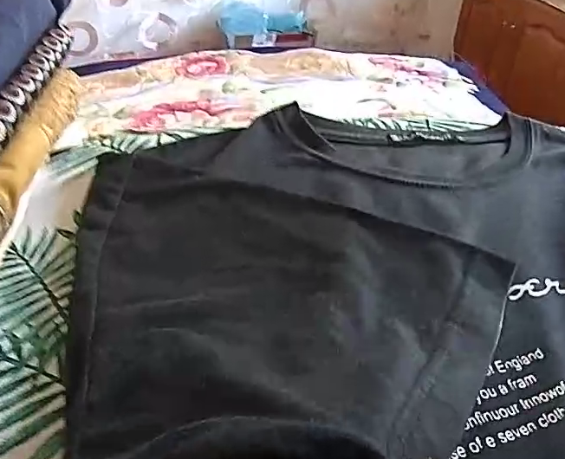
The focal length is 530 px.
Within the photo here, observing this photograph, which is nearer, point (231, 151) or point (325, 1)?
point (231, 151)

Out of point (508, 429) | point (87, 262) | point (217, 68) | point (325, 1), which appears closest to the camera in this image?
point (508, 429)

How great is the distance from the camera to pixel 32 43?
31.2cm

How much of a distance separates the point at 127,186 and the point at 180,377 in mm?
151

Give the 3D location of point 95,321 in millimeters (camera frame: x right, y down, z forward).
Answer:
(-78, 34, 210)

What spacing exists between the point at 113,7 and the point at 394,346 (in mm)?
1932

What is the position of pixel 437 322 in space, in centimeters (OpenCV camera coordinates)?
(6.6, 3.9, 22.1)

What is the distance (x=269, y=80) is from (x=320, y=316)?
1.115 meters

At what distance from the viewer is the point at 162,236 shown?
26.4 cm

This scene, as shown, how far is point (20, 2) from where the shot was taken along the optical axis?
29.0 cm

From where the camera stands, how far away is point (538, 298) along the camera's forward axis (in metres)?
0.244

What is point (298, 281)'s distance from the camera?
0.781ft

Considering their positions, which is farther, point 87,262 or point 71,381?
point 87,262

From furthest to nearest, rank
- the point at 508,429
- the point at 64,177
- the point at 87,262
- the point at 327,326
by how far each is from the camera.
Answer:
1. the point at 64,177
2. the point at 87,262
3. the point at 327,326
4. the point at 508,429

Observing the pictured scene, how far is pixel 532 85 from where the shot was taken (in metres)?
1.755

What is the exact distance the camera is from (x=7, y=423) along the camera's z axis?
18.0 centimetres

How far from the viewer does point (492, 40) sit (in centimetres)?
192.8

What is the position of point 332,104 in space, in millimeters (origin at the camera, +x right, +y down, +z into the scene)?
(101, -278, 1166)

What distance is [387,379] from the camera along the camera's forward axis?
0.625 feet

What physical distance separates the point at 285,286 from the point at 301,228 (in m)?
0.047

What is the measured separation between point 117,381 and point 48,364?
0.148 feet

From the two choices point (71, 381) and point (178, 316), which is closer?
point (71, 381)

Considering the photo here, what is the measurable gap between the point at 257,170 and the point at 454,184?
0.122 meters
